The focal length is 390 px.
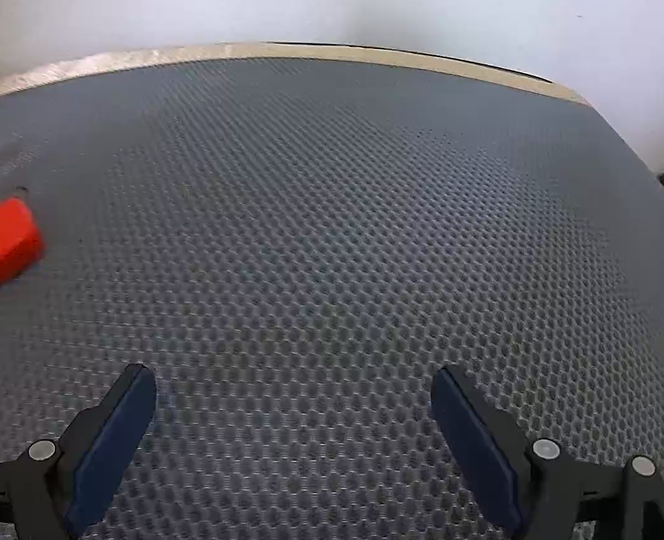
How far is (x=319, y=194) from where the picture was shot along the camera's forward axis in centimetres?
19.9

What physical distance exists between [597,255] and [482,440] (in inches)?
6.95

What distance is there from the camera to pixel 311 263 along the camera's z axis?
0.553ft

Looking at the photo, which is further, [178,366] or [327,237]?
[327,237]

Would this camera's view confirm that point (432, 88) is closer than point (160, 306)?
No

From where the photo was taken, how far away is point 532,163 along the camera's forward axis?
0.251 meters

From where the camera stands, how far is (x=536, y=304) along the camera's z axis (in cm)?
16.8

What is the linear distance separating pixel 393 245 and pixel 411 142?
0.324 feet

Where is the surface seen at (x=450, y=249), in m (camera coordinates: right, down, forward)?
(0.058, -0.010, 0.184)

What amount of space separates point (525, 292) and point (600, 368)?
0.055m

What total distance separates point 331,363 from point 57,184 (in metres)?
0.192

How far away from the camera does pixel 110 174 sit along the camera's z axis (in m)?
0.197

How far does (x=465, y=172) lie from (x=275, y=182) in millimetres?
118

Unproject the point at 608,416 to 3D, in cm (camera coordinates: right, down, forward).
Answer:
(12.5, 6.5, 13.2)

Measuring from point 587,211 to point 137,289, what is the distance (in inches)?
10.79

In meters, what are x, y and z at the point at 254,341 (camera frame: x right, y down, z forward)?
(-0.029, 0.027, 0.142)

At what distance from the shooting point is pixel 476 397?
0.097 m

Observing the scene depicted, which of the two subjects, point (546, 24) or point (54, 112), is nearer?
point (54, 112)

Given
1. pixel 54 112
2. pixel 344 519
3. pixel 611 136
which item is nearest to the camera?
pixel 344 519

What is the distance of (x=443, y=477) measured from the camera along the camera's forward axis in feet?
0.379

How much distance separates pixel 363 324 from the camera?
0.153 metres

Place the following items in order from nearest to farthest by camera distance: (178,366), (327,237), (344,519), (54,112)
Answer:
1. (344,519)
2. (178,366)
3. (327,237)
4. (54,112)

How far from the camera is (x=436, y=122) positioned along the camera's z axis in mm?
268
